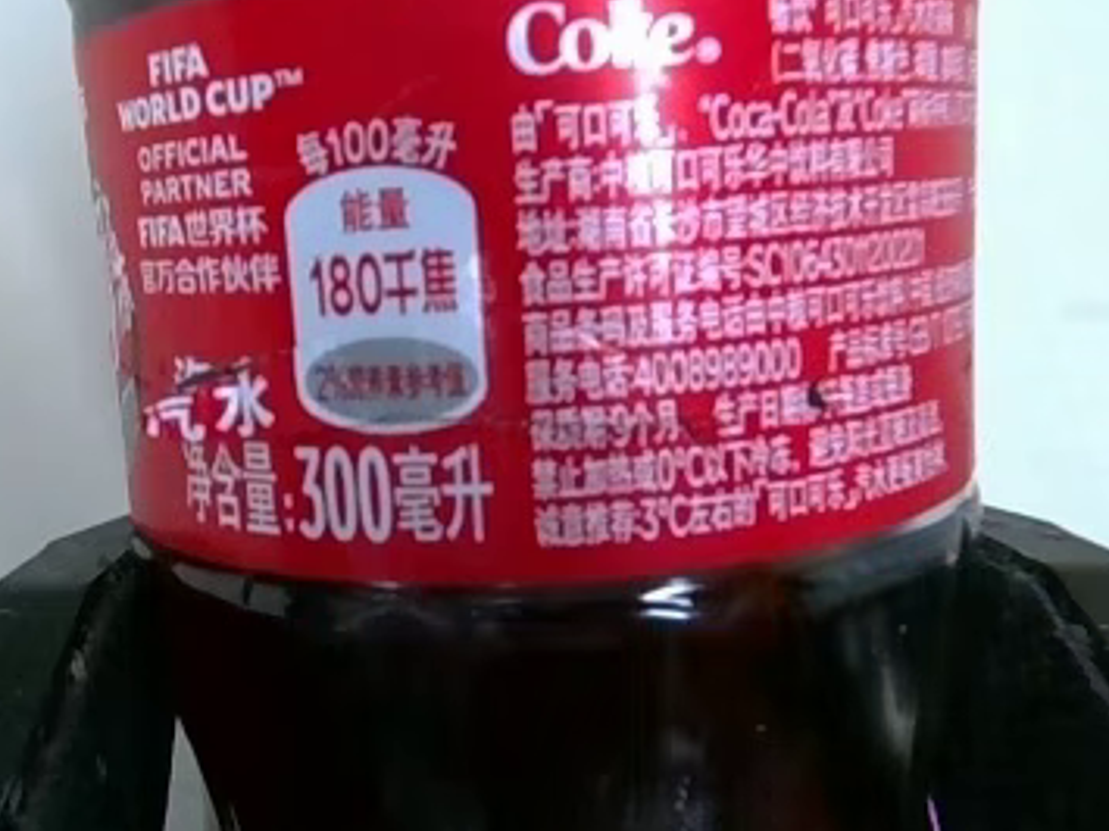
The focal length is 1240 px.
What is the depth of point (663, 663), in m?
0.063
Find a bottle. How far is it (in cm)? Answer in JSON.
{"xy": [529, 10], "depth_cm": 6.0}
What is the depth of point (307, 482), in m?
0.065
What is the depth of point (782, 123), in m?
0.064
